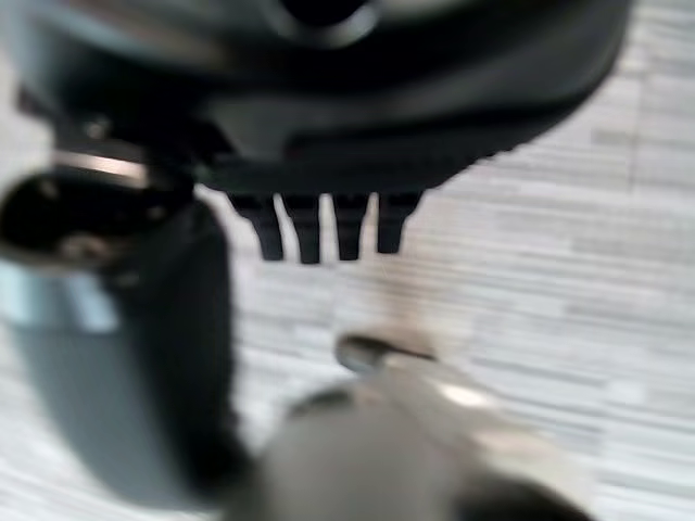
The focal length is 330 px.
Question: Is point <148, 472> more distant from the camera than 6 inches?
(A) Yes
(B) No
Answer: B

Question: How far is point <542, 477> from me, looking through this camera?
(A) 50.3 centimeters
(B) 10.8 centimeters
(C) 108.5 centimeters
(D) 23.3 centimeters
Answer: D

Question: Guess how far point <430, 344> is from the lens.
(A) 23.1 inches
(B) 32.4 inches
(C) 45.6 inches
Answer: A

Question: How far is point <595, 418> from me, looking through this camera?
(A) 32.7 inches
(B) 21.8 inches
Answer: B

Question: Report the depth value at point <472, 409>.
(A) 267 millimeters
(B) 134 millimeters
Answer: A

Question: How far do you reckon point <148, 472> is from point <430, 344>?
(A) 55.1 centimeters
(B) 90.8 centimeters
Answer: A

